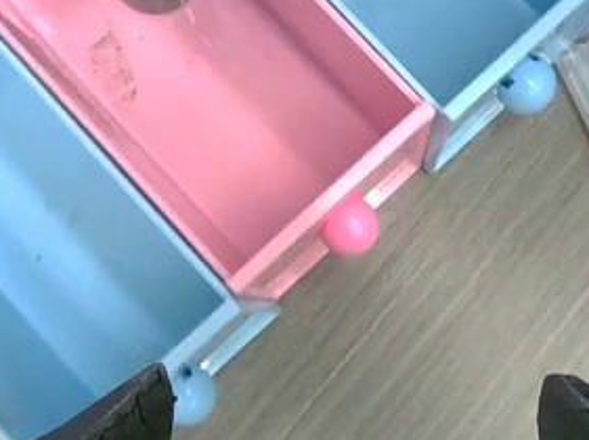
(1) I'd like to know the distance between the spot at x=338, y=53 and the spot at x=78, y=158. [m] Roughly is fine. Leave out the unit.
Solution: 0.11
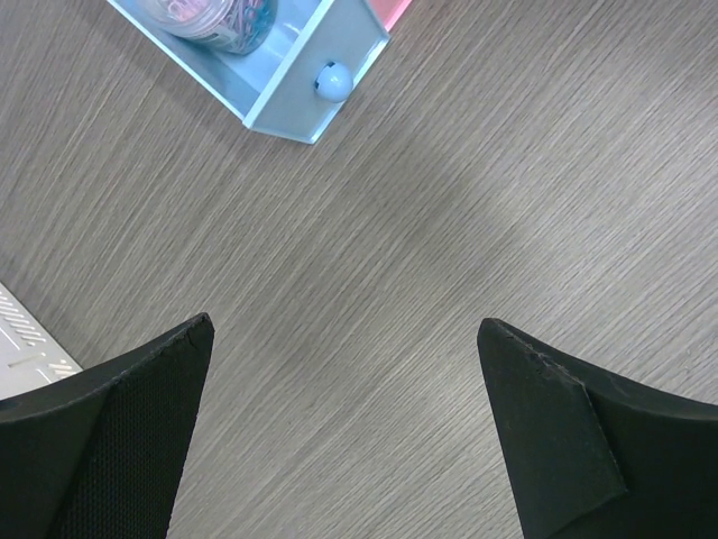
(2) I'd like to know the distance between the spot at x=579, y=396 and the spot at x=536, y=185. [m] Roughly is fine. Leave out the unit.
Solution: 0.17
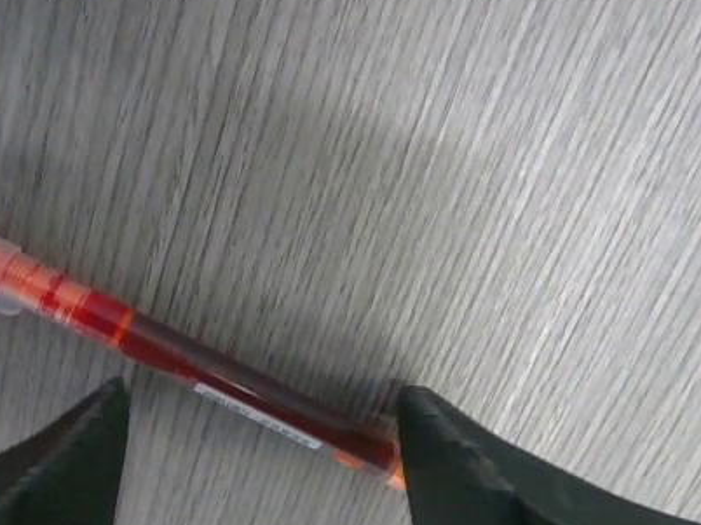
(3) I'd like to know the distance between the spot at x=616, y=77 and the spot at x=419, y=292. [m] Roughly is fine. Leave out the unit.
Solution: 0.06
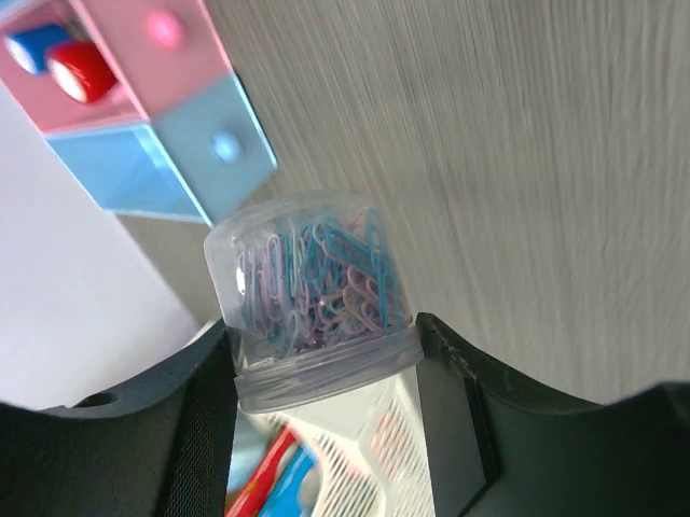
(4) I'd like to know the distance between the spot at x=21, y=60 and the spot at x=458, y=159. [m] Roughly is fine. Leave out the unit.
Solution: 0.30
